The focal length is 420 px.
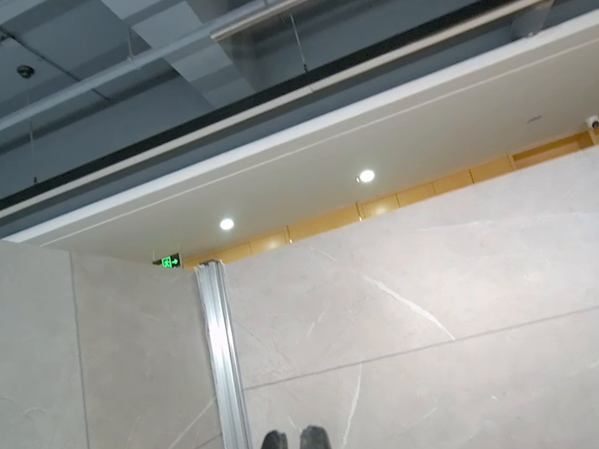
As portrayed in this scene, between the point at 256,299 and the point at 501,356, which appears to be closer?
the point at 501,356

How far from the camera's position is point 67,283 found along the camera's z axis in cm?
45.3

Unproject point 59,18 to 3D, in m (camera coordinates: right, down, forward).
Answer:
(-1.461, -1.174, 2.506)

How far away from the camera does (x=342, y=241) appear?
0.677 m

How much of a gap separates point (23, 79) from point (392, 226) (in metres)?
3.193

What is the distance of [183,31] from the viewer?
6.868 ft

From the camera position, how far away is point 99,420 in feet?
1.453

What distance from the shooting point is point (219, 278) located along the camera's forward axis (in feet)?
2.350

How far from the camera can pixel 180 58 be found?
2.298 m

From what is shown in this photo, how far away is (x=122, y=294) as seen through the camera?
530 millimetres

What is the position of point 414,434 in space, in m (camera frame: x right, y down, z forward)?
(0.165, 0.281, 0.602)

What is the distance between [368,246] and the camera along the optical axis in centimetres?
66.3

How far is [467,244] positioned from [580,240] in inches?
5.79

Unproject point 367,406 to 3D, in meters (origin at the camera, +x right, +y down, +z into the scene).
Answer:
(0.102, 0.254, 0.627)

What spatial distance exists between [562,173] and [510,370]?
272 mm

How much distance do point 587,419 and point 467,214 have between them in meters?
0.291

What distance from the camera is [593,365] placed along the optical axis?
0.553m

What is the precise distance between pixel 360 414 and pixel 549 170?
1.432ft

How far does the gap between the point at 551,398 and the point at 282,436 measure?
1.992 feet
